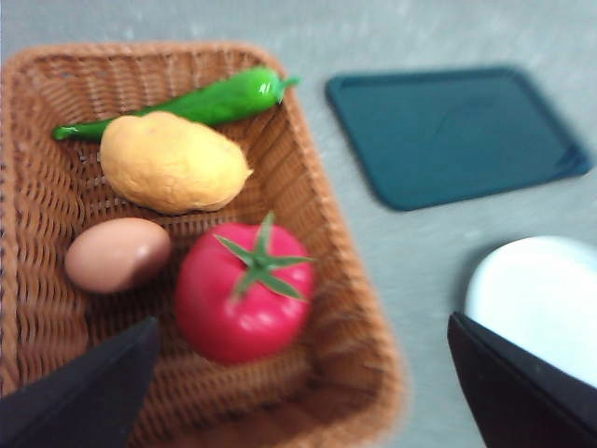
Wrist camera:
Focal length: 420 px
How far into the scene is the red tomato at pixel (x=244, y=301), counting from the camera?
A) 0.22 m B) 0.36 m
A
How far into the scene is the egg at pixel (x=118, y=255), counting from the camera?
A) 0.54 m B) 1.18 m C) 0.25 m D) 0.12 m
C
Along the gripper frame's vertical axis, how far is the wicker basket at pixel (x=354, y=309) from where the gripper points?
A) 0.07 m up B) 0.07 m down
B
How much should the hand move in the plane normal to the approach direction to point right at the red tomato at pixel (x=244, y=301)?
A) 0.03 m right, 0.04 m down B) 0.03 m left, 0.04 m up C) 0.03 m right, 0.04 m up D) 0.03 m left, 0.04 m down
D
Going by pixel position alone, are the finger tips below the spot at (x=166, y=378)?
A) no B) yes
A
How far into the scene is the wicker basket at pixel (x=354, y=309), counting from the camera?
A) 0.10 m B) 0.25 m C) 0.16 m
B
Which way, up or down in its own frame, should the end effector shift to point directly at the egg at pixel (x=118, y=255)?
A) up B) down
B
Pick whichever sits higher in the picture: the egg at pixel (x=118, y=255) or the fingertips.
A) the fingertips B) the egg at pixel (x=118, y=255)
B
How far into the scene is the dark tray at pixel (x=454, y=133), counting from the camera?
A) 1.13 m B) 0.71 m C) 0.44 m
C
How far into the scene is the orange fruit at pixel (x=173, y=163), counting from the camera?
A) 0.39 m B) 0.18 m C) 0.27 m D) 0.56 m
C
